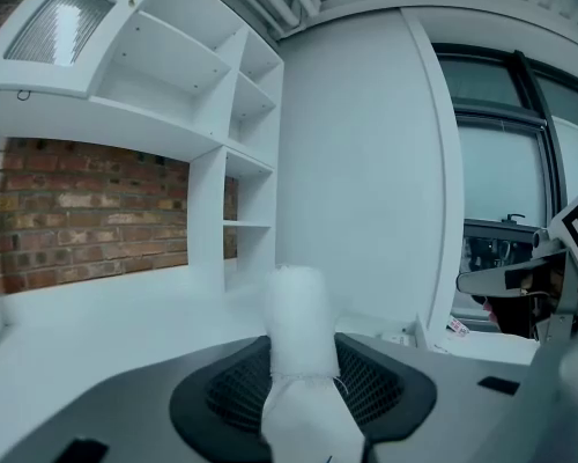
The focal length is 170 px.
What's the as-the-crow-flies distance from point (192, 320) to point (150, 144)? Use mm. Roughly is fine. Just the number.
539
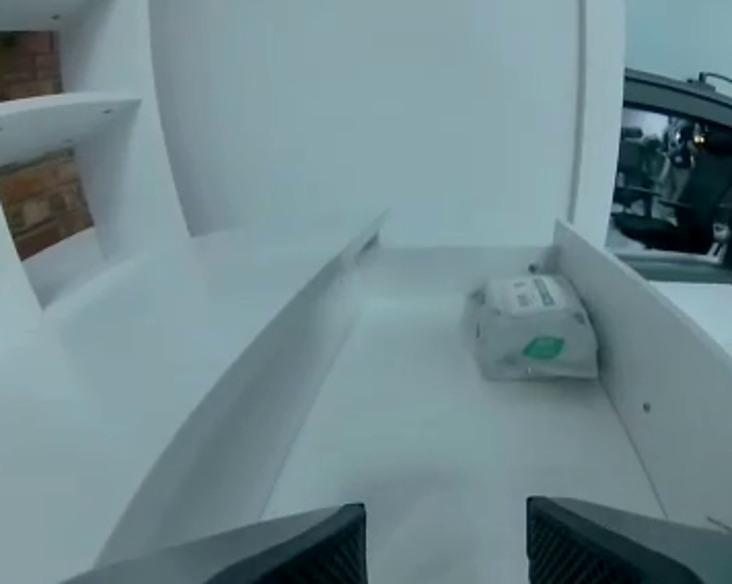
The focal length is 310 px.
What's the as-the-crow-flies distance from the soft packet near (535, 336) to point (241, 132)? Use mm. Roughly is fine. Just the number.
769
